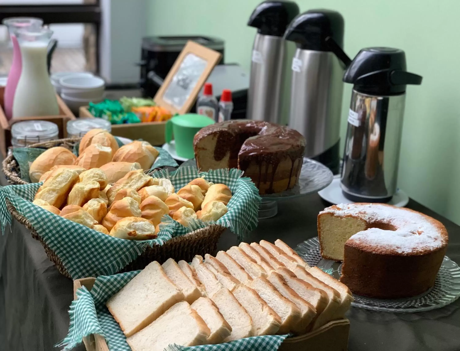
Question: Of the glass milk jug near (34, 76) and the glass cake stand near (304, 186), which one is farther from the camera?
Answer: the glass milk jug

Question: What distance is the green checkered cloth near (110, 329) from the camera at? Round it.
Answer: 1.3 meters

Question: Between the white plate near (340, 197) and the wooden tray near (135, 129), which is at greater depth?
Answer: the wooden tray

Question: Please give distance of the wooden tray near (135, 129) from the marble cake with chocolate glaze near (253, 152). Round it.
Answer: 0.5 meters

